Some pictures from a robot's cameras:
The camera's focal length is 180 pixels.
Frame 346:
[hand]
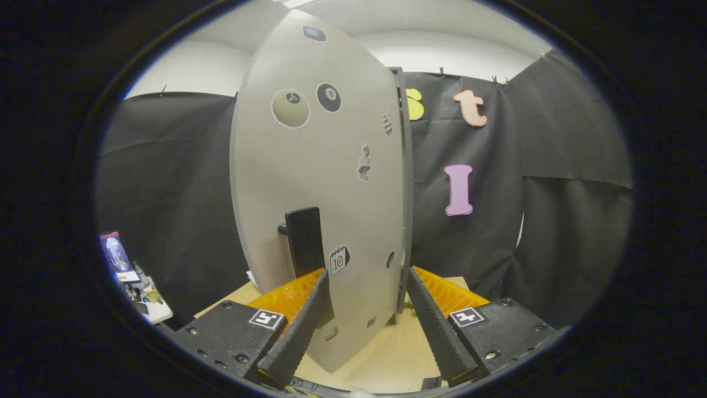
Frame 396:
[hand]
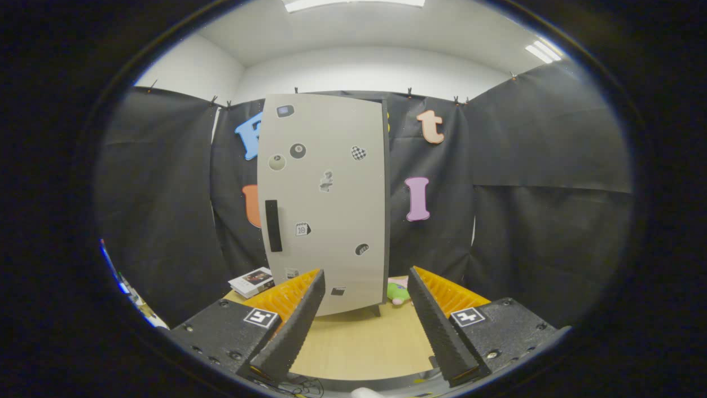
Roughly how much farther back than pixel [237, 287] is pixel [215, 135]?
14.2in
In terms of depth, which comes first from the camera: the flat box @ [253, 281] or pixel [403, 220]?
the flat box @ [253, 281]
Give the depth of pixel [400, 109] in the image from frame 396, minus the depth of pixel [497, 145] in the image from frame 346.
12.6in
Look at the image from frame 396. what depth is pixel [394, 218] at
44.8in
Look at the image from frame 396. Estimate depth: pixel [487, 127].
35.0in
